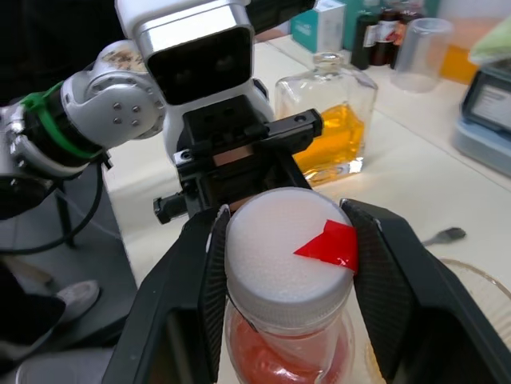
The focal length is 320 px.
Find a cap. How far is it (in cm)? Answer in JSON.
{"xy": [283, 290], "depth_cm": 7.7}
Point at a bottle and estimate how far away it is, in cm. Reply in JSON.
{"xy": [336, 88], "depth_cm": 31.0}
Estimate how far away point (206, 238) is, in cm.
7.7
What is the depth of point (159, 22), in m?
0.103
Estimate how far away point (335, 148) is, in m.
0.339
